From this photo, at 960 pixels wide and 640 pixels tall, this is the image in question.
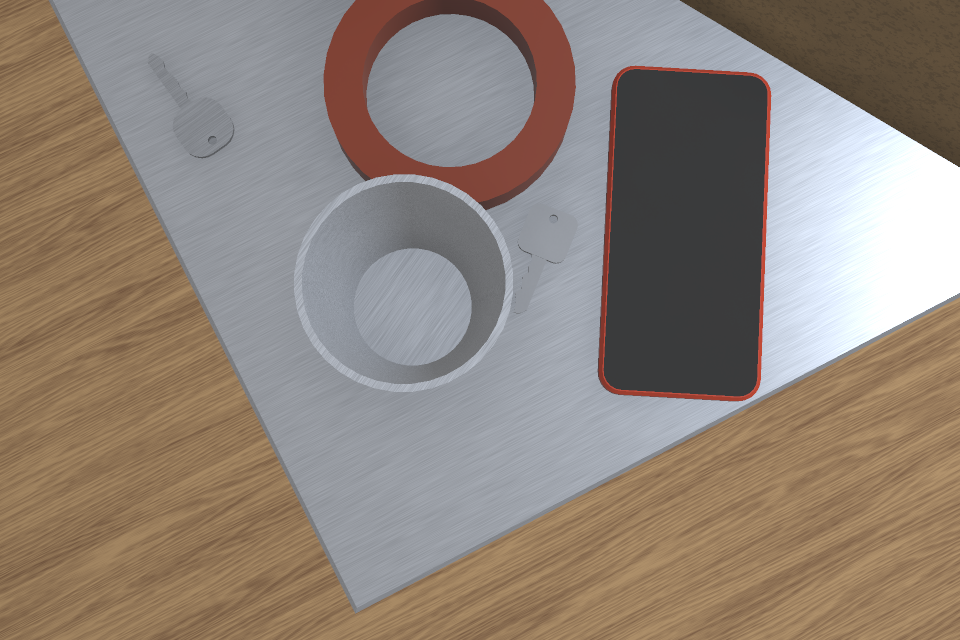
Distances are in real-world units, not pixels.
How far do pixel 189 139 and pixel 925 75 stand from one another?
0.316 m

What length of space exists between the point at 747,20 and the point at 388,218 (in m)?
0.184

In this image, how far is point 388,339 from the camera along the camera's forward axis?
0.597 meters

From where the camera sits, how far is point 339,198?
0.515 m

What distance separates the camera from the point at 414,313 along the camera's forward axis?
23.57 inches

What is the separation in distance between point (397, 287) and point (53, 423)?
0.826 metres

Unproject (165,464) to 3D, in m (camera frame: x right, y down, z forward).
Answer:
(-0.307, 0.141, 1.320)

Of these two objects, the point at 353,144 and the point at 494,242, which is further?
the point at 353,144

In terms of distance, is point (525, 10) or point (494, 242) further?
point (525, 10)

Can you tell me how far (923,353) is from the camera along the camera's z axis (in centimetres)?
133.8

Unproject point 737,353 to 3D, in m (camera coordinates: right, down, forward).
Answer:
(0.113, 0.015, 0.594)

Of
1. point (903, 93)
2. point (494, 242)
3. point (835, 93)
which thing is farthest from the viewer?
point (835, 93)

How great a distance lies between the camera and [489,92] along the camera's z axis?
61.3cm

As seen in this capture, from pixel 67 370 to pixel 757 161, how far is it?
906 millimetres

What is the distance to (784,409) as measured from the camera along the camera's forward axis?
4.369 ft

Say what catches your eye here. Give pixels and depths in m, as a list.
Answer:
- cup (403, 283): 0.600 m

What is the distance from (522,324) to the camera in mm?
603

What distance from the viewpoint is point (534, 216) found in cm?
60.4
